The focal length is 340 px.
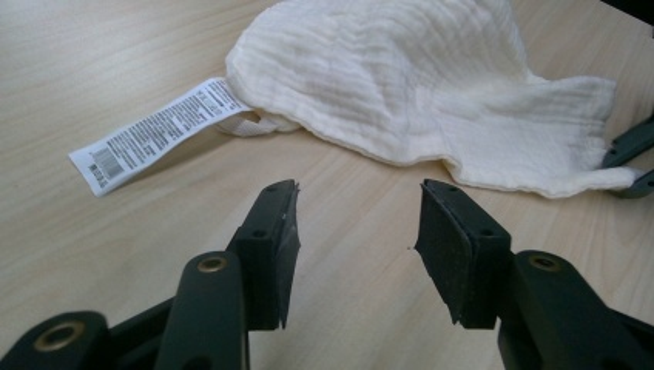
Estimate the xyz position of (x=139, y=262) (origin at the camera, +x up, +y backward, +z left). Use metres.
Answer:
(-0.032, -0.139, 0.078)

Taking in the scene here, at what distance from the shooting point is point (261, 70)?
8.01 inches

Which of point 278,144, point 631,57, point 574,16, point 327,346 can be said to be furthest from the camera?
point 574,16

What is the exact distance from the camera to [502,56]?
23.7cm

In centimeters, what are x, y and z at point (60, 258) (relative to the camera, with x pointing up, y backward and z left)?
(-2.9, -13.4, 10.7)

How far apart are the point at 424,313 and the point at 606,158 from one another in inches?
6.84

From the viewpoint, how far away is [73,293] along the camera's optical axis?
0.419 ft

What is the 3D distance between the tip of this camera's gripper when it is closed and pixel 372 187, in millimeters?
72

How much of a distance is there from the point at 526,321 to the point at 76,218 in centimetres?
16.7

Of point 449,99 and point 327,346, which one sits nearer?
point 327,346

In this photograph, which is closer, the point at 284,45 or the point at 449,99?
the point at 284,45

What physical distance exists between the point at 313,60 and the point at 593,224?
0.641 feet

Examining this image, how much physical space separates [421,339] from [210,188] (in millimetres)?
119

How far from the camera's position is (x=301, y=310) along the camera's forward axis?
0.461 ft

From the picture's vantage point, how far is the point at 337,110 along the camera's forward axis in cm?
20.6

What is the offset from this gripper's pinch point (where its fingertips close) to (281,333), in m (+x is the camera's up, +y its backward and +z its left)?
(-0.052, -0.021, 0.028)

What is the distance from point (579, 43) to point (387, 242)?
33.1 centimetres

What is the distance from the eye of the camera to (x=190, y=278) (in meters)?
0.07

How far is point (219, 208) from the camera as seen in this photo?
15.9 cm

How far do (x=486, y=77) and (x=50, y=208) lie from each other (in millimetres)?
271

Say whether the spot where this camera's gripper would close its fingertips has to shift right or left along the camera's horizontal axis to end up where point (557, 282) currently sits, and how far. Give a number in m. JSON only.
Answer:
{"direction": "right", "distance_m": 0.034}

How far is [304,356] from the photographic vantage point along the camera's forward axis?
0.13m

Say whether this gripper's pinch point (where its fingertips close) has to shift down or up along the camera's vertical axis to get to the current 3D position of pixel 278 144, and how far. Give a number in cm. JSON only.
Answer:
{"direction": "up", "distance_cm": 3.0}

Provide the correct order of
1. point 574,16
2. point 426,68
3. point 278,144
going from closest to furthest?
1. point 278,144
2. point 426,68
3. point 574,16

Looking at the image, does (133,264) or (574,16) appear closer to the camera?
(133,264)

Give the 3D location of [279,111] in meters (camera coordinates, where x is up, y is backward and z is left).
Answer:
(0.043, -0.196, 0.028)

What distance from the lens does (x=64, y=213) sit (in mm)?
144
